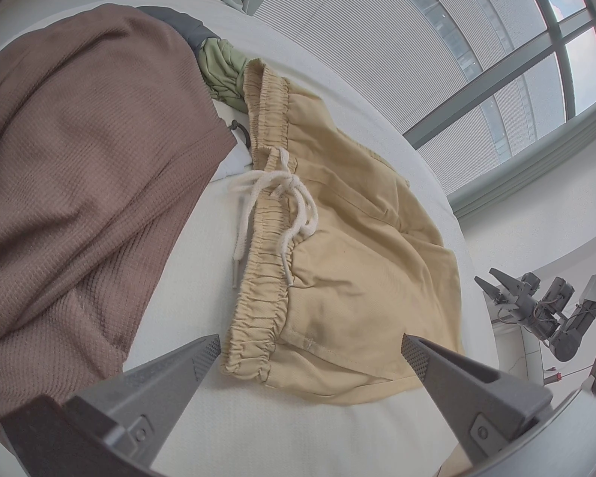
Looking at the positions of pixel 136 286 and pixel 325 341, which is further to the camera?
pixel 325 341

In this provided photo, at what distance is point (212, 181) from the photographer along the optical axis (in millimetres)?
146

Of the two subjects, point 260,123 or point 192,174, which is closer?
point 192,174

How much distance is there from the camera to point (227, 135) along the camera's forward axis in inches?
6.14

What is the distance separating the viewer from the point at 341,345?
121 mm

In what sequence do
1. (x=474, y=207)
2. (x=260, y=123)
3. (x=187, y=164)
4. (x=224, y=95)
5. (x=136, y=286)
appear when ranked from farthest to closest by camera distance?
1. (x=474, y=207)
2. (x=224, y=95)
3. (x=260, y=123)
4. (x=187, y=164)
5. (x=136, y=286)

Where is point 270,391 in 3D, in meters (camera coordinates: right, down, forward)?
(-0.018, 0.098, 0.104)

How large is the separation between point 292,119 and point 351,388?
24.4cm

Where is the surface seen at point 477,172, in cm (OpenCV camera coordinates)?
(158.5, -60.2, 127.6)

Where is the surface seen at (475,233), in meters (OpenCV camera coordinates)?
(1.736, -0.055, 1.474)

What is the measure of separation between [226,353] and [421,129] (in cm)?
163.0

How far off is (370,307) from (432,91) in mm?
1550

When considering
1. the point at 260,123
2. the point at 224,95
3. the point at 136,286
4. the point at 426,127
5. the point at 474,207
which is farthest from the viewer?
the point at 474,207

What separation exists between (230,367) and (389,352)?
0.465ft

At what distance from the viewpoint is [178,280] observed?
107mm

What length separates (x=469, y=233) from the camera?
151.7 centimetres

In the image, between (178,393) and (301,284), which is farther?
(301,284)

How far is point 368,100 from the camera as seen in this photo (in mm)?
1061

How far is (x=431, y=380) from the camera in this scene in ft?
0.192

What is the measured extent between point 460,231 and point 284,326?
127.7 cm

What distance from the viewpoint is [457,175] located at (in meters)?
1.357

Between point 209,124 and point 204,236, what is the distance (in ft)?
0.305

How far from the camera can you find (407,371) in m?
0.178
